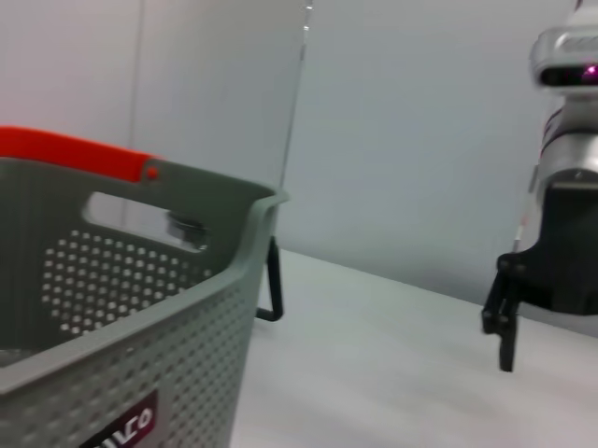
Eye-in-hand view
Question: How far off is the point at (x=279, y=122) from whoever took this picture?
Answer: The depth is 95.0 cm.

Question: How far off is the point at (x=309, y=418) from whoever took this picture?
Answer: The depth is 47.9 cm.

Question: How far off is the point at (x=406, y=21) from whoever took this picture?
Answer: The depth is 89.4 cm.

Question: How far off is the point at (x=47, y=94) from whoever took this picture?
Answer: The depth is 50.3 cm.

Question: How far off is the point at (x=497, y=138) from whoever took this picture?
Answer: The depth is 87.4 cm.

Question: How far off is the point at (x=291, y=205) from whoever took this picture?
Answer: The depth is 100.4 cm.

